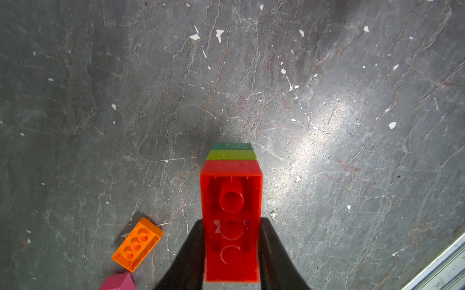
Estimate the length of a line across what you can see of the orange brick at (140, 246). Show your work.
True size ~ 3.2 cm
Edges: (127, 236), (148, 253)
Apparent size = sqrt((148 - 127)**2 + (253 - 236)**2) = 27 px
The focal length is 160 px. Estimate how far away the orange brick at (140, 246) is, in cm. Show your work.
Distance = focal length * true size / apparent size = 160 * 3.2 / 27 = 19.0 cm
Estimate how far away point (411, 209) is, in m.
0.19
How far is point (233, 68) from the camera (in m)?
0.16
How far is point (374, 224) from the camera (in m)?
0.20
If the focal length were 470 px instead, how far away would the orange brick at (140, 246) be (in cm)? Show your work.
Distance = focal length * true size / apparent size = 470 * 3.2 / 27 = 55.7 cm
